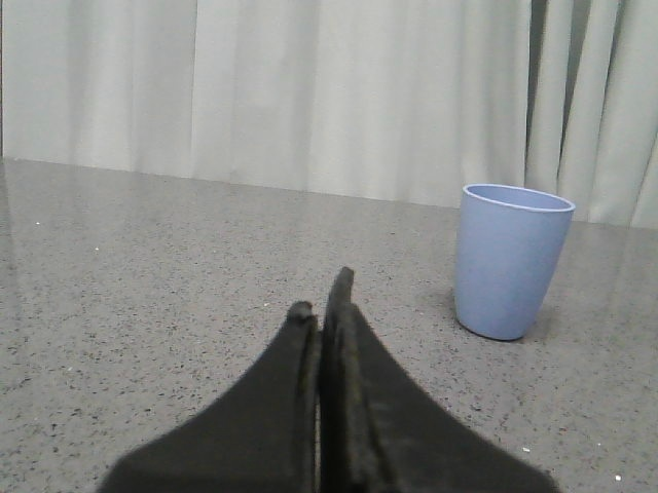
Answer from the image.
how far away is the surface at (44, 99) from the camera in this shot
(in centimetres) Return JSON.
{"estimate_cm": 75.6}
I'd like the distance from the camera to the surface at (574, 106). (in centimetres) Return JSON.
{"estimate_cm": 76.2}
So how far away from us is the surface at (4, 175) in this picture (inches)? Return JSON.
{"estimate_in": 27.2}
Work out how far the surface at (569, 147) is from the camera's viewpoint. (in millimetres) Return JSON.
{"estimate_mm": 778}
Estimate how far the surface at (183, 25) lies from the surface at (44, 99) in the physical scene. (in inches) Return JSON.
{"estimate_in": 9.4}
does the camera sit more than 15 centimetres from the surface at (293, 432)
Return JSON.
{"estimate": false}
